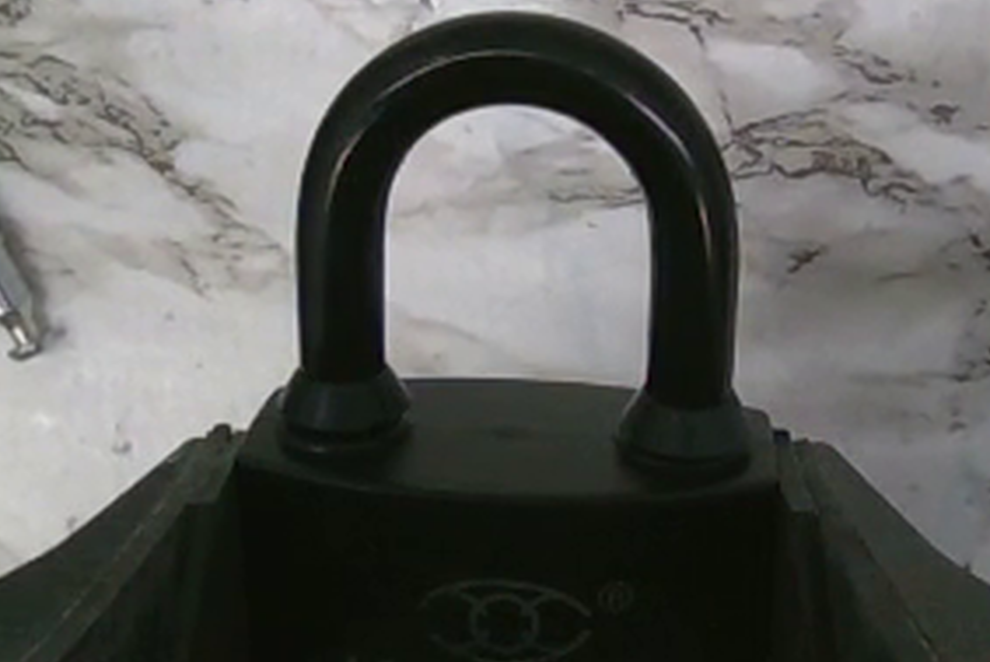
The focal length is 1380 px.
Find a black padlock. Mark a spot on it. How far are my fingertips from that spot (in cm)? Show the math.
Where the fingertips would meet: pixel (516, 475), depth ~ 14.9 cm
Black padlock: pixel (508, 579), depth ~ 12.7 cm
Forward = object depth - fingertip depth = 12.7 - 14.9 = -2.2 cm
Right of the fingertips ~ 0.0 cm
Down from the fingertips ~ 0.7 cm
Total distance = sqrt(forward**2 + right**2 + down**2) = sqrt((-2.2)**2 + 0.0**2 + 0.7**2) = 2.3 cm
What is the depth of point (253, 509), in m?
0.133
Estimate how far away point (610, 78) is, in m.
0.123
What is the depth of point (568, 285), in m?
0.259
